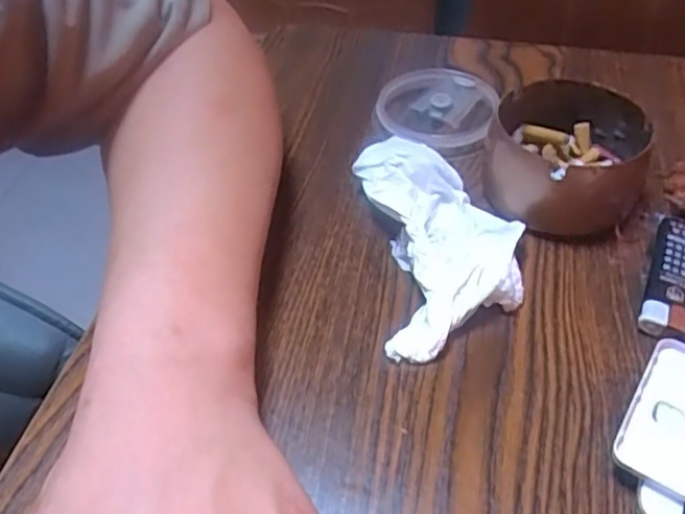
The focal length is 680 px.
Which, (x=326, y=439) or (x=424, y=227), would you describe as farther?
(x=424, y=227)

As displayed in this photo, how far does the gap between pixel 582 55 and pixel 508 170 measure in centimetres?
19.1

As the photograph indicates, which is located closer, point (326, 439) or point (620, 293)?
point (326, 439)

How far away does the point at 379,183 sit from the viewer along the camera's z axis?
0.382 metres

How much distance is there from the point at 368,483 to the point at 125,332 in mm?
114

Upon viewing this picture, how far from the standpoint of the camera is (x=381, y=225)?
0.382 metres

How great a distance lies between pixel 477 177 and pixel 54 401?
0.259 m

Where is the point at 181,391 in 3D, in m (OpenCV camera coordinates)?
(-0.060, 0.050, 0.251)

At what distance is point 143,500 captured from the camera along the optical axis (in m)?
0.214

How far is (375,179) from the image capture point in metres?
0.387

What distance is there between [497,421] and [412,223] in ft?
0.382

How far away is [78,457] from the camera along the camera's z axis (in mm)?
237

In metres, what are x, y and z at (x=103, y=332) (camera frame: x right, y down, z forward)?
(-0.095, 0.030, 0.270)

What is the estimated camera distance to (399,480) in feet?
0.913

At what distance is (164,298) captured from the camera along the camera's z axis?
0.882 ft

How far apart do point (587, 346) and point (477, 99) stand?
0.673 ft

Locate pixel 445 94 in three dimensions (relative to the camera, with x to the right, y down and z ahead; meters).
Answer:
(0.068, -0.108, 0.449)

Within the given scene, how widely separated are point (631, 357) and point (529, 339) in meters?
0.047

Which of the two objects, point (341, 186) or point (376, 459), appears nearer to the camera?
point (376, 459)

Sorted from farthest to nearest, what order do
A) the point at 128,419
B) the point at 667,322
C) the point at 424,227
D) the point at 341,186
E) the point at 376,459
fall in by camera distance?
the point at 341,186 > the point at 424,227 > the point at 667,322 > the point at 376,459 > the point at 128,419

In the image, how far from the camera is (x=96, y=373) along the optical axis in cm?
25.7

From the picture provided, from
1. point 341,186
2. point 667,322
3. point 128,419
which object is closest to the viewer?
point 128,419

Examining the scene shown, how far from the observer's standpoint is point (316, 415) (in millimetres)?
299
